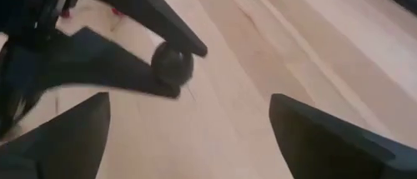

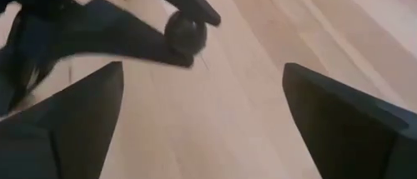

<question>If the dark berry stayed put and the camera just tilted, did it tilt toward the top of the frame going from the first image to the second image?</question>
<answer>no</answer>
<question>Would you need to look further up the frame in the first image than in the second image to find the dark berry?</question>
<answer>no</answer>
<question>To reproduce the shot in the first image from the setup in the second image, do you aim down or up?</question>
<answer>up</answer>
